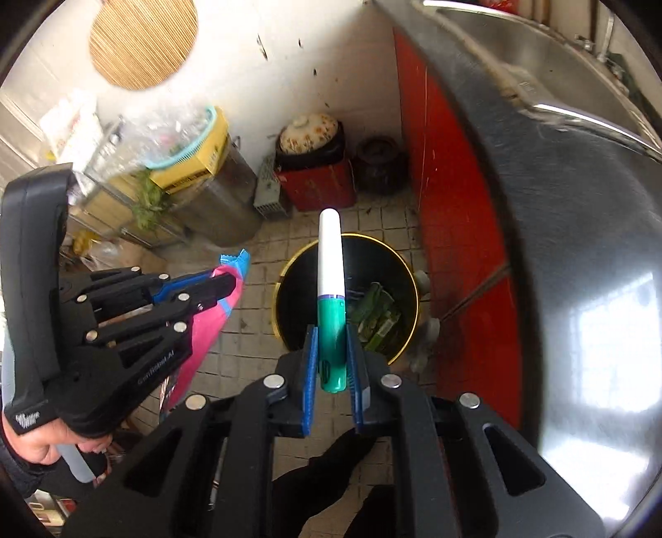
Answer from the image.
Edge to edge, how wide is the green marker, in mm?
around 14 millimetres
